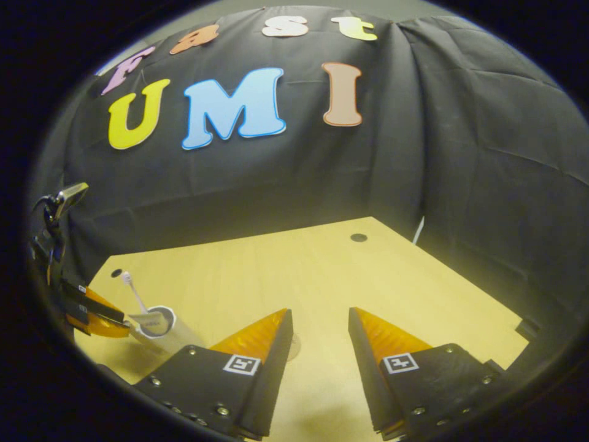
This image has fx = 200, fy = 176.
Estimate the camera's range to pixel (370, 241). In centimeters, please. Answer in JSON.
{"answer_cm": 57.3}

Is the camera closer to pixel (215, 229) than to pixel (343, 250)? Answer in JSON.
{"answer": false}

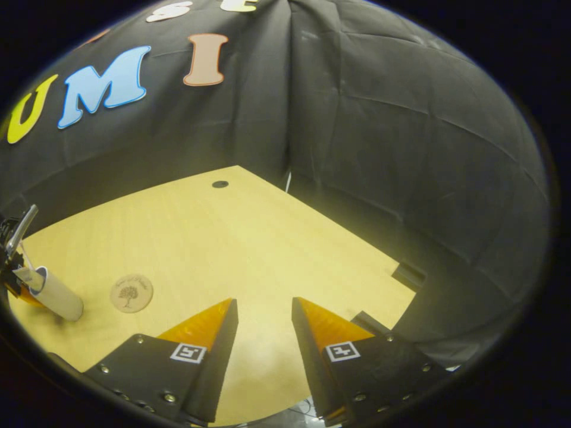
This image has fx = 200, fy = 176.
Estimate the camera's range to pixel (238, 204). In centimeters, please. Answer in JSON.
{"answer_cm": 48.8}

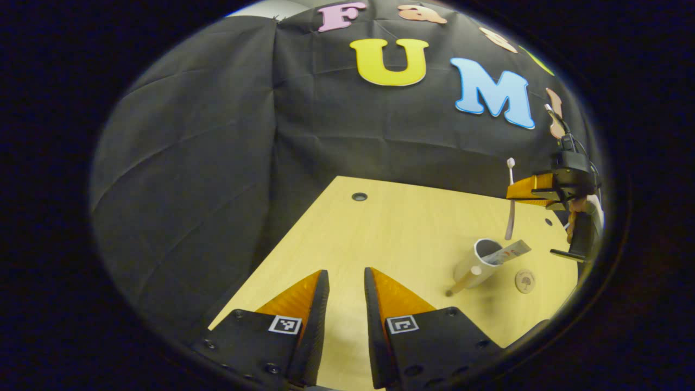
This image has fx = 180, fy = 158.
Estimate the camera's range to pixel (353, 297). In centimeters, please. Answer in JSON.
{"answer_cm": 30.2}

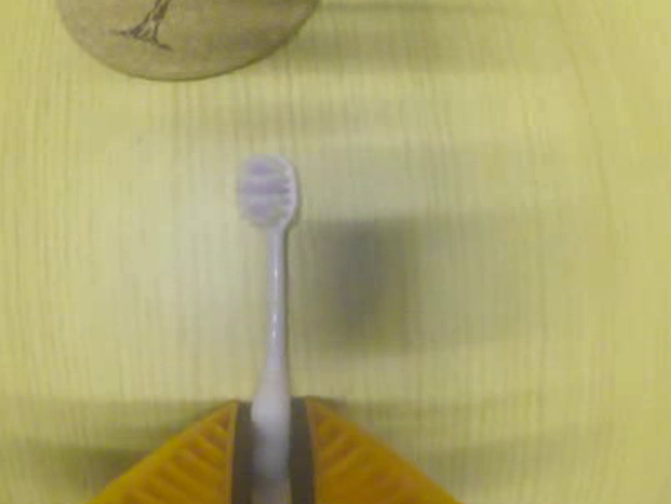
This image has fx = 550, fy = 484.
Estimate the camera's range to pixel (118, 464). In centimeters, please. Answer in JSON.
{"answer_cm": 15.6}

